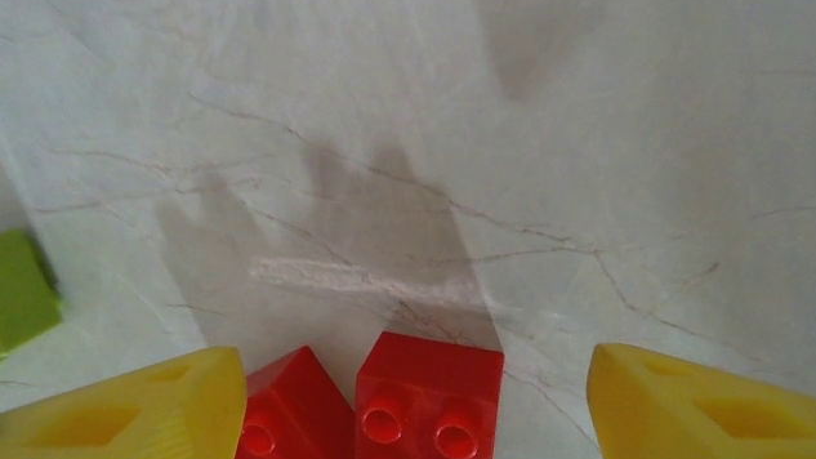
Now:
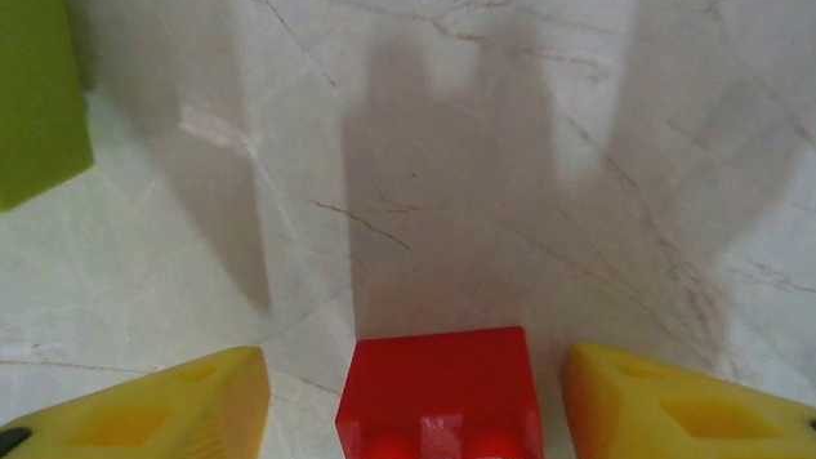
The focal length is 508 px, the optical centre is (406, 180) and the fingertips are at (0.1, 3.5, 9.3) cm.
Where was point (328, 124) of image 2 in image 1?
[157, 260]
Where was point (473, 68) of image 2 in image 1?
[203, 204]
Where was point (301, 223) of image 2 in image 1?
[169, 320]
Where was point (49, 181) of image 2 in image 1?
[37, 332]
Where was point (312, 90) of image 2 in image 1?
[143, 245]
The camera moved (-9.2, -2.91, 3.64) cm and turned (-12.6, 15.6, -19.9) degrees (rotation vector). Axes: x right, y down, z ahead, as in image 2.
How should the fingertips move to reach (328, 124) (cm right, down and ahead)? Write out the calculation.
Same point in image 1: (157, 260)
Lens distortion: small
With the camera's turn undone = (157, 260) rotated by (12.6, -15.6, 19.9) degrees = (-43, 18)
Shift in x = -43 − 328 = -371 px
Pixels from centre = -43 − 406 = -449 px
Depth = (focal length × move right − pixels from centre × move ahead) ÷ shift = (508 × (-9.2) − (-449) × 3.64) ÷ (-371) = (-4673.6 − (-1634.36)) ÷ (-371) = -3039.24 ÷ (-371) = 8.2 cm
Right of the camera = (x − centre x) × depth ÷ focal length = (328 − 406) × 8.2 ÷ 508 = -1.3 cm
Down from the camera = (y − centre y) × depth ÷ focal length = (124 − 180) × 8.2 ÷ 508 = -0.9 cm
From the fingertips = (right, down, depth) − fingertips = (-1.3, -0.9, 8.2) − (0.1, 3.5, 9.3) = (-1.4, -4.4, -1.1) cm
Between the fingers? no
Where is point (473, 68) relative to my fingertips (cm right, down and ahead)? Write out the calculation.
Same point in image 1: (203, 204)
Lens distortion: small
With the camera's turn undone = (203, 204) rotated by (12.6, -15.6, 19.9) degrees = (36, -26)
Shift in x = 36 − 473 = -437 px
Pixels from centre = 36 − 406 = -370 px
Depth = (focal length × move right − pixels from centre × move ahead) ÷ shift = (508 × (-9.2) − (-370) × 3.64) ÷ (-437) = (-4673.6 − (-1346.8)) ÷ (-437) = -3326.8 ÷ (-437) = 7.6 cm
Right of the camera = (x − centre x) × depth ÷ focal length = (473 − 406) × 7.6 ÷ 508 = 1.0 cm
Down from the camera = (y − centre y) × depth ÷ focal length = (68 − 180) × 7.6 ÷ 508 = -1.7 cm
From the fingertips = (right, down, depth) − fingertips = (1.0, -1.7, 7.6) − (0.1, 3.5, 9.3) = (0.9, -5.2, -1.7) cm
Between the fingers? no
